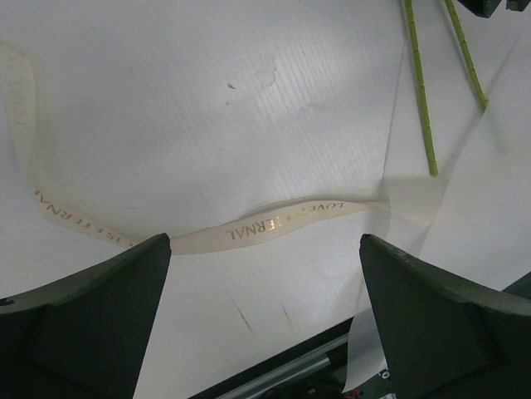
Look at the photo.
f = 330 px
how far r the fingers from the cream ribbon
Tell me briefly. Approximately 147 mm.
